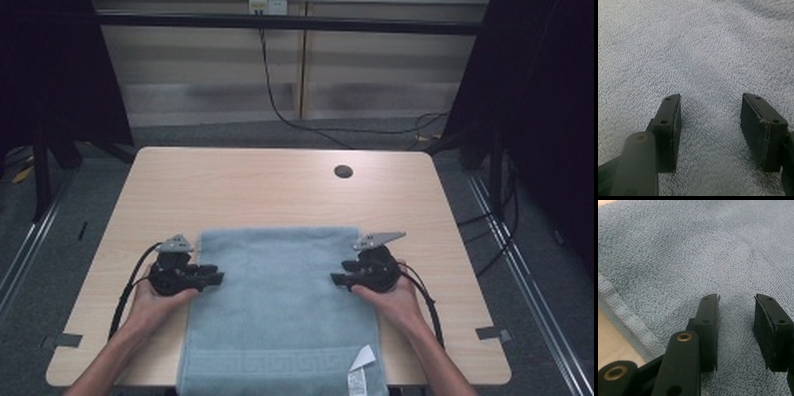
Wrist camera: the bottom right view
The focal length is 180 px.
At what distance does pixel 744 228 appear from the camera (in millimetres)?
162

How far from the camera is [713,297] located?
3.73 inches

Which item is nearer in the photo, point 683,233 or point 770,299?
point 770,299

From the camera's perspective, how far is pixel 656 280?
10.5 cm

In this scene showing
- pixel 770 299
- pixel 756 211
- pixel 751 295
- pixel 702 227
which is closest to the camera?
pixel 770 299

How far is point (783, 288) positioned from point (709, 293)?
58 mm

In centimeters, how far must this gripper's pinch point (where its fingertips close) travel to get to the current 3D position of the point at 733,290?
1.2

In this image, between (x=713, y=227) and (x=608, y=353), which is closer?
(x=608, y=353)

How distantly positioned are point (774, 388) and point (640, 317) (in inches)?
3.00

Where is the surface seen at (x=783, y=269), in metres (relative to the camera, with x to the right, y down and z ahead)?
(0.071, -0.023, 0.136)

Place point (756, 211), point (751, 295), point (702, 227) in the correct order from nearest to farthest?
point (751, 295) < point (702, 227) < point (756, 211)

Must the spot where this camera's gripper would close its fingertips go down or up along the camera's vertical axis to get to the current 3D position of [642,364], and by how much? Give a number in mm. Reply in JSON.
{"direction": "down", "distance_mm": 24}

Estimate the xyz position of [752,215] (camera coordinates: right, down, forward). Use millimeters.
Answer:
(58, -84, 173)

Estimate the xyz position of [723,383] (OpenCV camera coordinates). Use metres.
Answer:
(0.013, 0.041, 0.083)

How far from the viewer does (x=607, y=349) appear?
0.101 metres

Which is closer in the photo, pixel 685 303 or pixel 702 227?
pixel 685 303

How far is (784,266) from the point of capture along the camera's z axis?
0.456ft

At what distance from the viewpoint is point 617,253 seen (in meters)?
0.106

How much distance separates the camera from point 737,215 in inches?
6.63

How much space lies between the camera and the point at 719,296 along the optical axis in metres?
0.105

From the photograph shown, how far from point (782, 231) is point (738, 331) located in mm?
130

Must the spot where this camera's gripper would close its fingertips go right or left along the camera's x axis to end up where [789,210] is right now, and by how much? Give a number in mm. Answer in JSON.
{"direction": "right", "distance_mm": 81}

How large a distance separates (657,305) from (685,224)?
7.4 cm

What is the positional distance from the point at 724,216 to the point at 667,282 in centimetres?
9.8

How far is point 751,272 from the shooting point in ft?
0.413

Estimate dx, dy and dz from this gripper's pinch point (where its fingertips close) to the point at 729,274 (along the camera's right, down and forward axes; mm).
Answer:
(-2, -23, 10)
